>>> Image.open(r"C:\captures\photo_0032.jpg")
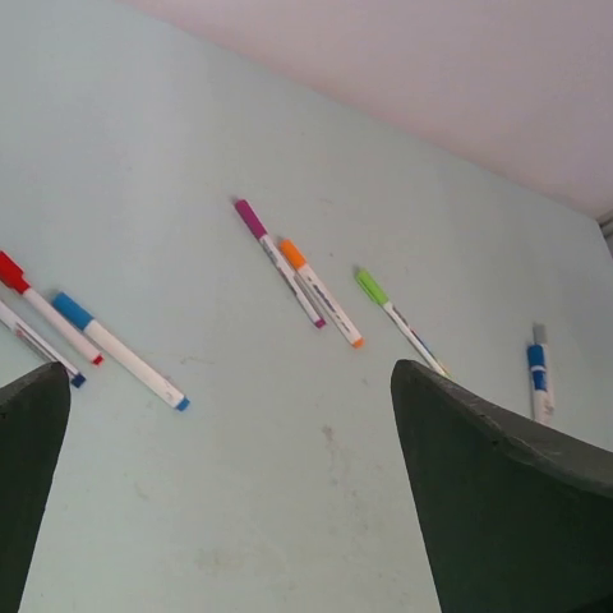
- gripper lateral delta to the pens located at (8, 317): Left 15 centimetres
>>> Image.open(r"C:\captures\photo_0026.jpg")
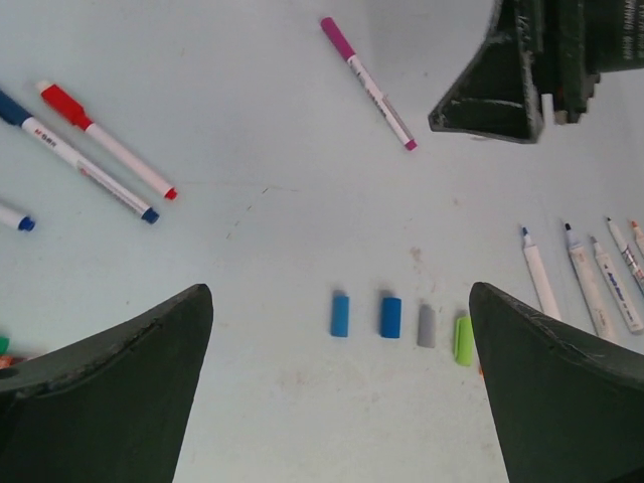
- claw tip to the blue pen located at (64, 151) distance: 24 centimetres
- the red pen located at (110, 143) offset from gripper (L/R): Left 16 centimetres
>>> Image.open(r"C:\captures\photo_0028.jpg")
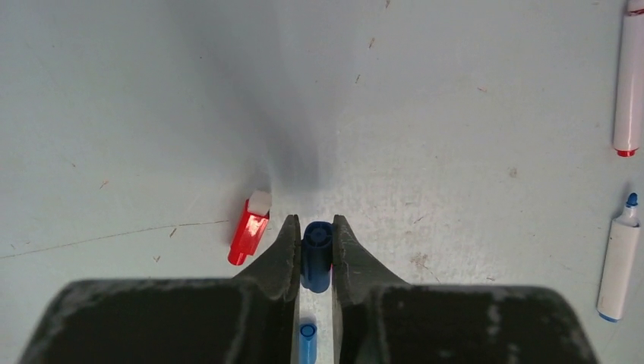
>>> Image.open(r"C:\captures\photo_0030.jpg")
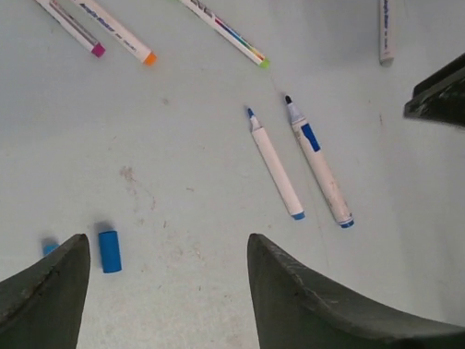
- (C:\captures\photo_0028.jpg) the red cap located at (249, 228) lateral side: Left
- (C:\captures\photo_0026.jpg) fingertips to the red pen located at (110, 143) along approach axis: 16 centimetres
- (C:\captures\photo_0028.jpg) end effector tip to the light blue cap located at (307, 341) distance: 10 centimetres
